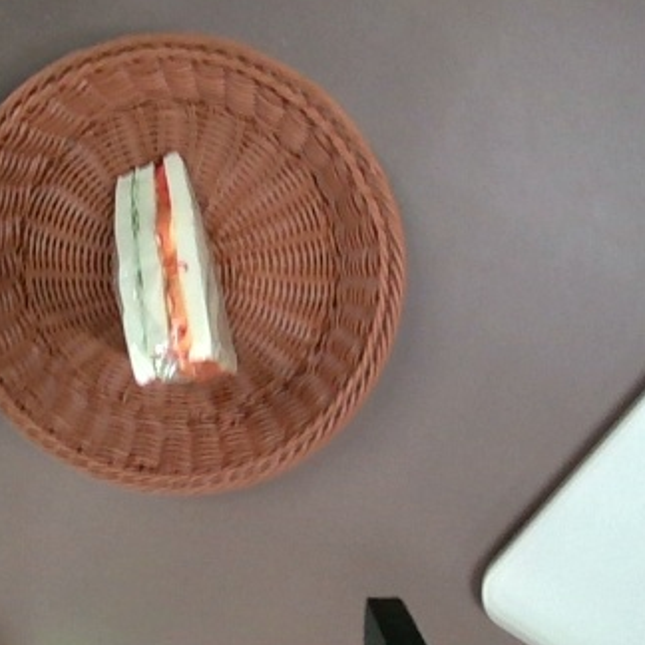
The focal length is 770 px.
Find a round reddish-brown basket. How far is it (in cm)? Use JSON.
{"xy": [315, 206], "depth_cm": 51.8}
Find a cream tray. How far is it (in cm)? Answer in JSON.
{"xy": [634, 546], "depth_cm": 58.0}
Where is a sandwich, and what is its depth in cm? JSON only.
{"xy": [172, 271], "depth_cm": 45.7}
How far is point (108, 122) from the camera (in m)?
0.51
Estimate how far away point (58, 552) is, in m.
0.61
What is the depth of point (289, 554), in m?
0.60
